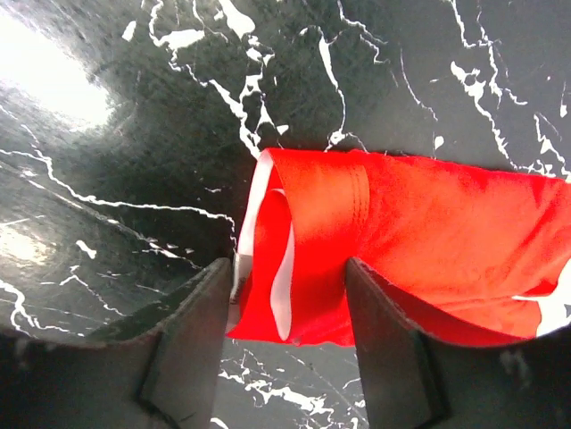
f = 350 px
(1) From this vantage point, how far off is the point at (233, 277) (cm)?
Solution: 14.2 centimetres
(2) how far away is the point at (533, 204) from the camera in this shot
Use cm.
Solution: 18.7 centimetres
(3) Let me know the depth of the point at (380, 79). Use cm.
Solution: 15.0 centimetres
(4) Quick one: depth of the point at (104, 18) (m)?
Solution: 0.108 metres
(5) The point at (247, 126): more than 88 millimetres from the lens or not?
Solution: Yes
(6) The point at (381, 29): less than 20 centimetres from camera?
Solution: Yes
